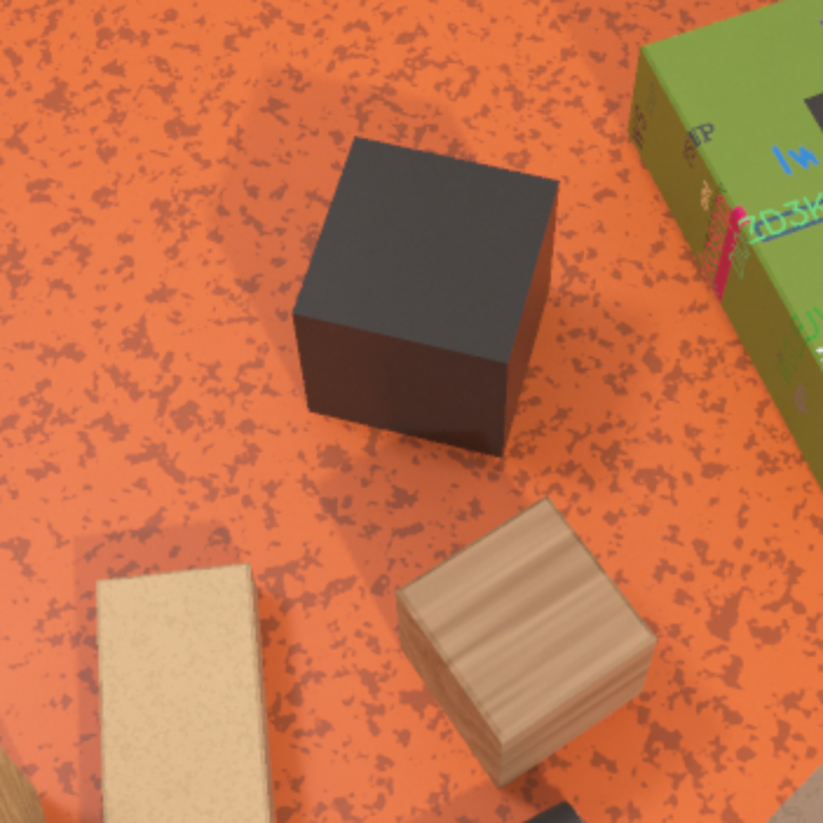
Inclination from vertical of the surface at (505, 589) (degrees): 90
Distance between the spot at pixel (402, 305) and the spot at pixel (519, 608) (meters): 0.06
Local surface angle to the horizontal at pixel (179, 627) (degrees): 0
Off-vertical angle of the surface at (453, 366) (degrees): 0
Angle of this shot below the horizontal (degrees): 64
